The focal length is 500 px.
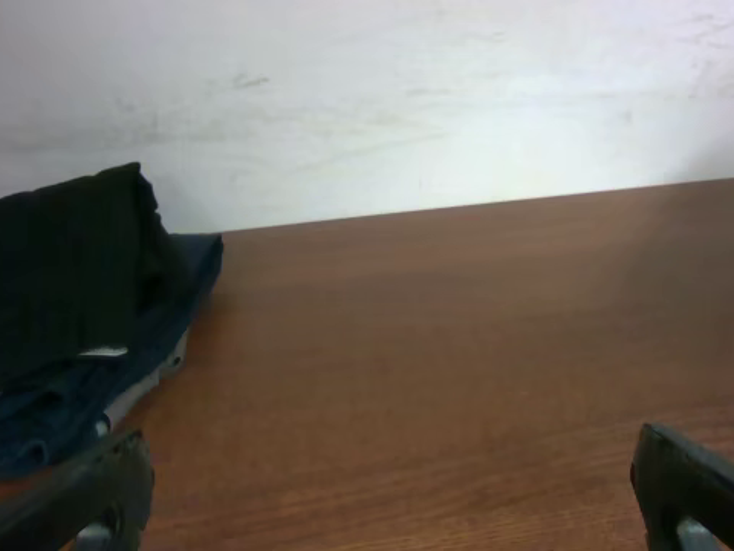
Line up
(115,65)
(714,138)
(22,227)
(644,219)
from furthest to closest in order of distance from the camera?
(714,138), (644,219), (115,65), (22,227)

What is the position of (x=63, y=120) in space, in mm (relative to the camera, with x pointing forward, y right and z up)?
(540, -320, 164)

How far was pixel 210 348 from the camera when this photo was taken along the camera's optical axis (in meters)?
0.416

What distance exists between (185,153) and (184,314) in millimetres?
235

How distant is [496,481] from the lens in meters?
0.281

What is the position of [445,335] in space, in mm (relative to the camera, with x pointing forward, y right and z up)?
(404, 65, -49)

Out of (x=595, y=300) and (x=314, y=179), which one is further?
(x=314, y=179)

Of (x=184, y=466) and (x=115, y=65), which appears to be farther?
(x=115, y=65)

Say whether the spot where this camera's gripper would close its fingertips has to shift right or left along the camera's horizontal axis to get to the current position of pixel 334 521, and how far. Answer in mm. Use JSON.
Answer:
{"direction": "left", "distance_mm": 22}

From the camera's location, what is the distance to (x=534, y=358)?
0.370 m

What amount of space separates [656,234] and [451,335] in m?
0.295

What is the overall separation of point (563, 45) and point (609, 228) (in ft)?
0.710

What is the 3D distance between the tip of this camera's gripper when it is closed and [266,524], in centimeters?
21.1

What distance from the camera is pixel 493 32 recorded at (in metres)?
0.539

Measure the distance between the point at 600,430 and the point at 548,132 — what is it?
0.411 meters

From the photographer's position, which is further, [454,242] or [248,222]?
[248,222]

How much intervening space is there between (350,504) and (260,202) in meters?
0.411

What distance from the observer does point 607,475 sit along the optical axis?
27.7 cm

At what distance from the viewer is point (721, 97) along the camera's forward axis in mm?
601

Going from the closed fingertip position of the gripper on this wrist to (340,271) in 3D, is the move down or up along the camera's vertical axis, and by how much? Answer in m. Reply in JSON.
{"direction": "up", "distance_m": 0.038}

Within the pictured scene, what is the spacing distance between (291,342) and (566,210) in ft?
1.265

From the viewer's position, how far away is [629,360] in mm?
359

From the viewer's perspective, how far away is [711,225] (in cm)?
53.9

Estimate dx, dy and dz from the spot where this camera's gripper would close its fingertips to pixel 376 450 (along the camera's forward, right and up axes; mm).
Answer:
(213, 2, -75)

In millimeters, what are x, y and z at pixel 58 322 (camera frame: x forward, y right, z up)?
(335, -201, -31)

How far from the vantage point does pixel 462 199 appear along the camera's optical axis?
63.1 centimetres

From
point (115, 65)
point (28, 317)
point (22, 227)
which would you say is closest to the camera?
point (28, 317)
